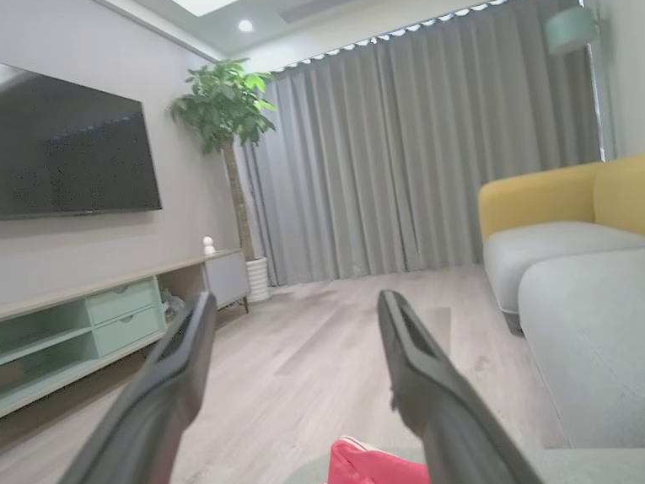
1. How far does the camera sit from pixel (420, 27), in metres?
about 3.609m
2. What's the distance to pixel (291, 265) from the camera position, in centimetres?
about 410.0cm
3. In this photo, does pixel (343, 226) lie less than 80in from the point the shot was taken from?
no
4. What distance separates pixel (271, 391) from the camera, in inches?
about 62.3in
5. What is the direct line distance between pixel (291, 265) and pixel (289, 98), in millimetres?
about 1593mm
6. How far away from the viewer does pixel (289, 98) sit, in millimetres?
about 3986mm
